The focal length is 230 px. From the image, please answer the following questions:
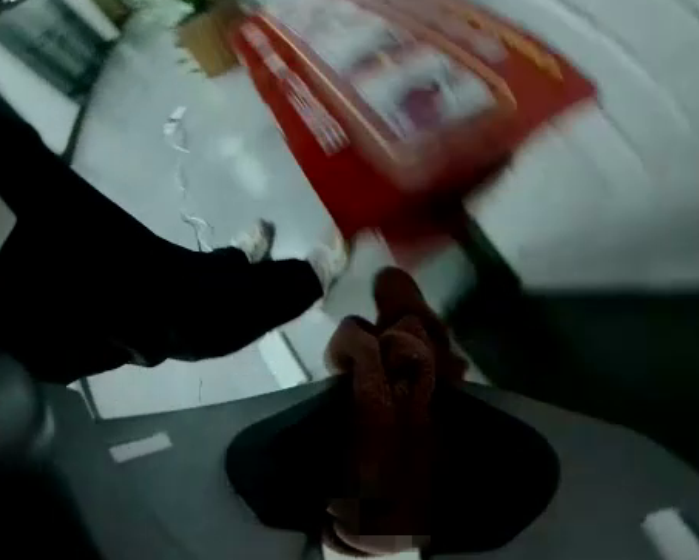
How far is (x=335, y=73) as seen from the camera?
133 millimetres

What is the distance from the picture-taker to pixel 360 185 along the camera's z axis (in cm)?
12.4

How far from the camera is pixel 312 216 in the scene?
76.3 centimetres

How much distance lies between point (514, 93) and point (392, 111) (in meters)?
0.07

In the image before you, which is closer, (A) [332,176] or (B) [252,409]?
(B) [252,409]

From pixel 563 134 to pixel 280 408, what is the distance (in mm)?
308

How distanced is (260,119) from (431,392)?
116.9 cm

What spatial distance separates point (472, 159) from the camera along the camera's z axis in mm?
105

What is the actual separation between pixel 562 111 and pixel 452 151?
0.252 feet

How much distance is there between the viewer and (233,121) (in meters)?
0.93

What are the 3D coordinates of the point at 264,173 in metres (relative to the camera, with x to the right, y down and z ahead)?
(-0.331, -0.395, 0.838)

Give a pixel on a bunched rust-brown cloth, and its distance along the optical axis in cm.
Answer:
(389, 408), 8.4 cm

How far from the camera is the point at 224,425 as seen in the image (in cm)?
6.2

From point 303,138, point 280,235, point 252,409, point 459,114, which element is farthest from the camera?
point 280,235

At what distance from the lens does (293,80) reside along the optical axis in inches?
5.72

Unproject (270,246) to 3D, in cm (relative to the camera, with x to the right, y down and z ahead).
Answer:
(-26.8, -11.3, 79.2)

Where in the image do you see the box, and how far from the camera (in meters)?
[400, 80], 0.116 meters

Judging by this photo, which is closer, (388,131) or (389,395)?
(389,395)

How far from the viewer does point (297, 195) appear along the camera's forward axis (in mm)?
787
